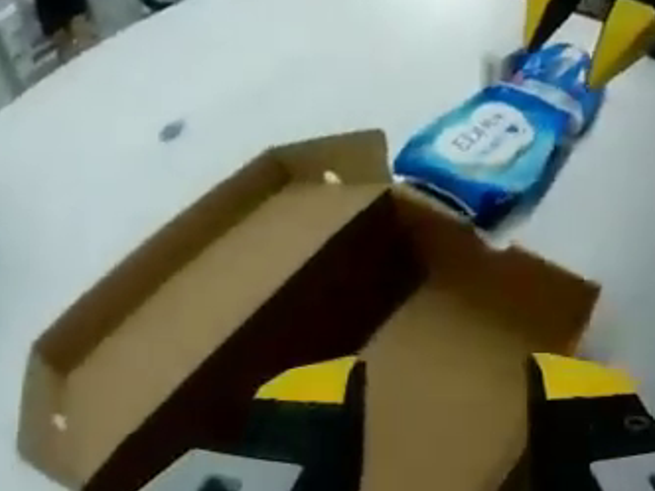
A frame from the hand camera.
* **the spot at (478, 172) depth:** 341 mm
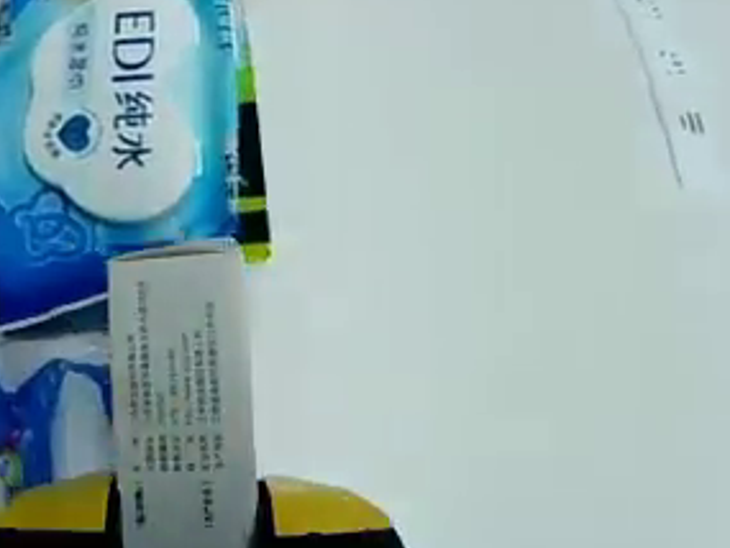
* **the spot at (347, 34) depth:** 257 mm
